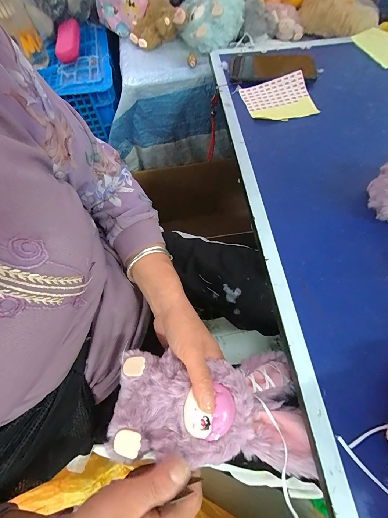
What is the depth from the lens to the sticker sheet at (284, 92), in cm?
42.6
